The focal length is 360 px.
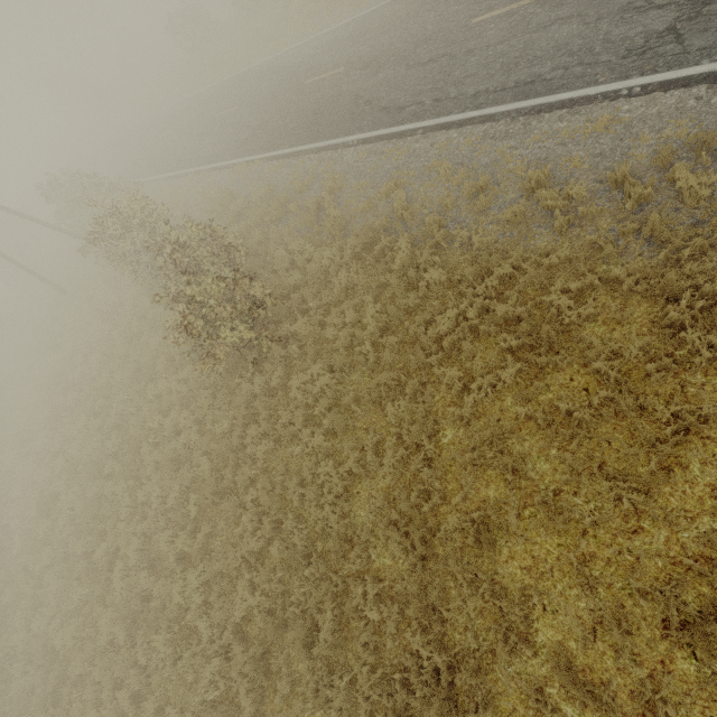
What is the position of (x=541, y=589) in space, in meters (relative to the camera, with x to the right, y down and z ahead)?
(2.60, 3.29, 5.09)

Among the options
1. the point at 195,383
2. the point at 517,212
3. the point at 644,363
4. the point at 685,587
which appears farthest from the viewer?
the point at 195,383

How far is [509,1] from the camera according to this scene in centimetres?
994

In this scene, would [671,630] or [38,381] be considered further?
[38,381]

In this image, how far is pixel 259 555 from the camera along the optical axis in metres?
7.65

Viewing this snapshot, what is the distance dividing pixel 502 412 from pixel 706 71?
712cm

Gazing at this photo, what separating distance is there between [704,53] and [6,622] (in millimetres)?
23005

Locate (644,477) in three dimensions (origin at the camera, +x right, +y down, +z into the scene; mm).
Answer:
(3721, 1551, 4660)

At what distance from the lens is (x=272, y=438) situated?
8.55m

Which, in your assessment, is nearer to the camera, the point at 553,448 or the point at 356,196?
the point at 553,448

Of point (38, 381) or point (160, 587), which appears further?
point (38, 381)

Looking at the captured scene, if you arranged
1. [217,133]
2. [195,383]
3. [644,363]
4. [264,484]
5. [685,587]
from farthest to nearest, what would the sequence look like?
[217,133], [195,383], [264,484], [644,363], [685,587]

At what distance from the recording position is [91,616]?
9.73 m

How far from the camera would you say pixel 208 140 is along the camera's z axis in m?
18.7

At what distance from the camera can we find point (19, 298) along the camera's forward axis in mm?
26734

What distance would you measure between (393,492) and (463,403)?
2.12 metres

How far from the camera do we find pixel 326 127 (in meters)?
12.8

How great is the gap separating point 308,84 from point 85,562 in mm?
18609

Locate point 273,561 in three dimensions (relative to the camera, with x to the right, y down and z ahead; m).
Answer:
(-1.77, 4.26, 7.52)

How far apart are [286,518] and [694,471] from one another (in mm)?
6862

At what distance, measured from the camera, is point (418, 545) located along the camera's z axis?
18.6 ft

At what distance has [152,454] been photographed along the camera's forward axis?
36.0ft
